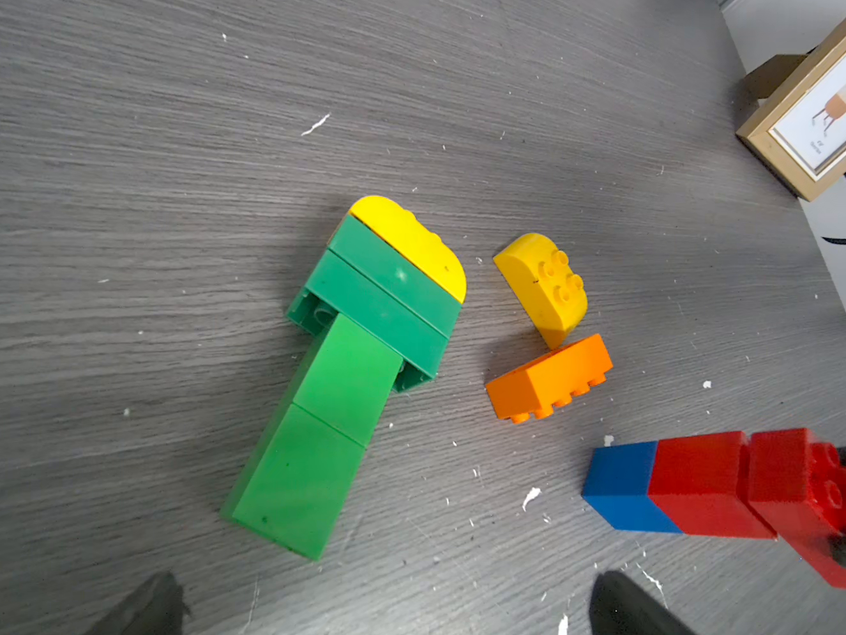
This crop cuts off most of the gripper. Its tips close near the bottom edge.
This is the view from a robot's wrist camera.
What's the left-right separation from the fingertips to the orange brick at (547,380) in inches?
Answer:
3.2 inches to the right
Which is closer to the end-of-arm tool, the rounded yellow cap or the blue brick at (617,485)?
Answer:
the rounded yellow cap
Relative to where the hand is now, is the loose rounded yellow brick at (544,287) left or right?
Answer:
right
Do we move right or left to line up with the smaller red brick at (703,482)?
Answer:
right
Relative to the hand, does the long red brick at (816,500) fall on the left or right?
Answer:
right
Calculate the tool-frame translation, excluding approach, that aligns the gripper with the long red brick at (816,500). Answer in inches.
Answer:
6.3 inches to the right, 1.1 inches down
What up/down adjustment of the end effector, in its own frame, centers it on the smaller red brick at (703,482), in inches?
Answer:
1.8 inches down
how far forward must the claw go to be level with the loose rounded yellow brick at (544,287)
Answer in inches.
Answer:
6.6 inches
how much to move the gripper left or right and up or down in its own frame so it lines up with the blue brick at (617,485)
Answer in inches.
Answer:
4.9 inches to the right, 2.8 inches down
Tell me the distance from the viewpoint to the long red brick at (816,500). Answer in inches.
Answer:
6.2 inches
